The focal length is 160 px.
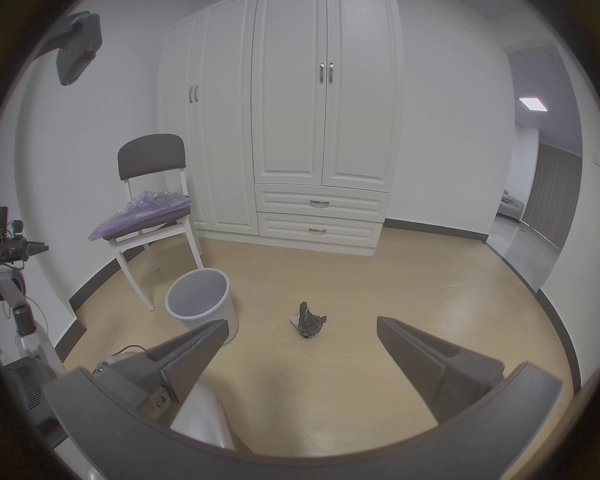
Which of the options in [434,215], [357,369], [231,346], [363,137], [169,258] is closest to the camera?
[357,369]

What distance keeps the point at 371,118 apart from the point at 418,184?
93.5cm

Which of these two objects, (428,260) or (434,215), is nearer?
(428,260)

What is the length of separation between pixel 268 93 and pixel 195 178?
0.726 meters

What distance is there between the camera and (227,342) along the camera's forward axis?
53.7 centimetres

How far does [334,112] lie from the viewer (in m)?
0.671

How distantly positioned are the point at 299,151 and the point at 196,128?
0.697 meters

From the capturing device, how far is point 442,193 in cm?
120.9

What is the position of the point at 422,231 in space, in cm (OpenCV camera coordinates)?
(126.1, -9.2, 143.8)

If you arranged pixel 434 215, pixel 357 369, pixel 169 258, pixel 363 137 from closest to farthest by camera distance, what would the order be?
pixel 357 369, pixel 363 137, pixel 169 258, pixel 434 215

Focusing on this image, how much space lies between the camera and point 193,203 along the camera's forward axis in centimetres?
107.2

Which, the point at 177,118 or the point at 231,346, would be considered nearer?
the point at 231,346

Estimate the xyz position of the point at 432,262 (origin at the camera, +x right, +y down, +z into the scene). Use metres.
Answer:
(0.993, 0.160, 1.004)

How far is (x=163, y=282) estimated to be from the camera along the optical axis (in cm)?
76.7

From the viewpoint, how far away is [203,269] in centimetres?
55.4

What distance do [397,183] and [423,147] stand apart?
414 mm

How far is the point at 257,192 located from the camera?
3.141ft

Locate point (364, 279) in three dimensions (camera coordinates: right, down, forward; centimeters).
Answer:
(36.5, 22.0, 87.1)

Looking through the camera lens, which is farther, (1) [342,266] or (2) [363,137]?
(1) [342,266]

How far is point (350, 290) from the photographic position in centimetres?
80.2

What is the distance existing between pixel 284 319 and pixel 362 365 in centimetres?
36.0

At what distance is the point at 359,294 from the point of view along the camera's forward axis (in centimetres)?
77.4

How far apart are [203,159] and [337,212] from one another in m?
0.917
